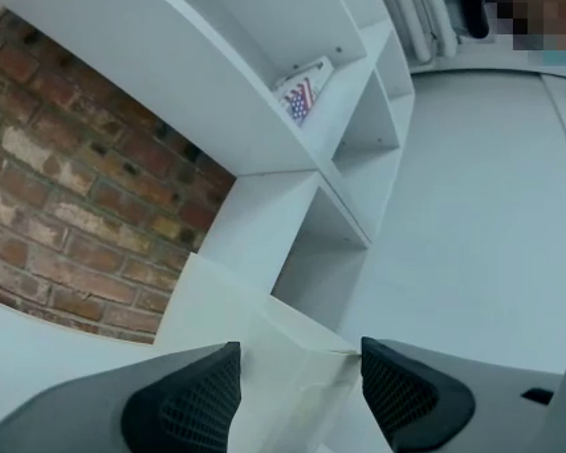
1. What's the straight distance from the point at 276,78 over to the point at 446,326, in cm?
84.3
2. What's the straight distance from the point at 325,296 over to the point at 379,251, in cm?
18.4
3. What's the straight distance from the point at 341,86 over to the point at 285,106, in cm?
13.2
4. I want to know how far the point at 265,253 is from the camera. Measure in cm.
27.5
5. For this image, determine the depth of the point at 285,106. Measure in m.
0.315
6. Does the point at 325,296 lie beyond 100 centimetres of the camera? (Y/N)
N
